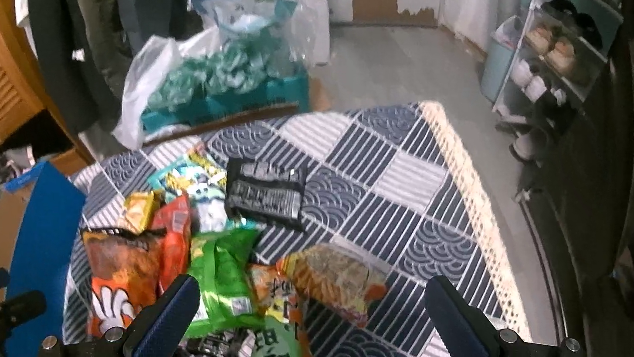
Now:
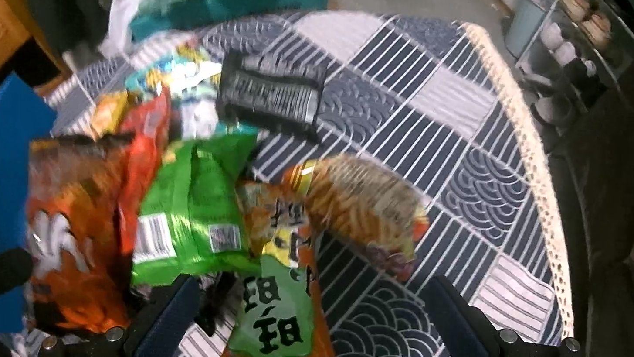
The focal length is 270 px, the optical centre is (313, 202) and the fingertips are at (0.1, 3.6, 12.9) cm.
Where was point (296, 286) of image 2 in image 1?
[288, 334]
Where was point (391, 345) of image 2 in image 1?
out of view
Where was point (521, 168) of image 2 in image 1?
[468, 228]
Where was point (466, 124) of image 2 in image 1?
[419, 201]
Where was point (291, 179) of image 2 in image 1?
[282, 265]
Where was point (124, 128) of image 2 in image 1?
[155, 223]
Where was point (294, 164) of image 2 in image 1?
[284, 252]
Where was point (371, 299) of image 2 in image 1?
[348, 343]
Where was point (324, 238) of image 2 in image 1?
[310, 303]
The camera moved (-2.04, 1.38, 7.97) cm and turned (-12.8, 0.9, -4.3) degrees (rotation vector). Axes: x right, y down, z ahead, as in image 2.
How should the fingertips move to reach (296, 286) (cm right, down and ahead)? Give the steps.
In image 1: (288, 334)
Lens distortion: too large to triangulate
Estimated depth ≈ 13.3 cm
Right of the camera ≈ -0.8 cm
Down from the camera ≈ 4.3 cm
From the fingertips = (right, down, depth) − fingertips = (-0.8, 4.3, 13.3) − (0.1, 3.6, 12.9) = (-0.9, 0.7, 0.4) cm
Between the fingers? yes
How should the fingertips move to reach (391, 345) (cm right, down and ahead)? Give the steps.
In image 1: out of view, so can't triangulate
Estimated depth ≈ 16.4 cm
Right of the camera ≈ 5.5 cm
Down from the camera ≈ 10.0 cm
From the fingertips = (right, down, depth) − fingertips = (5.5, 10.0, 16.4) − (0.1, 3.6, 12.9) = (5.4, 6.4, 3.5) cm
Between the fingers? no
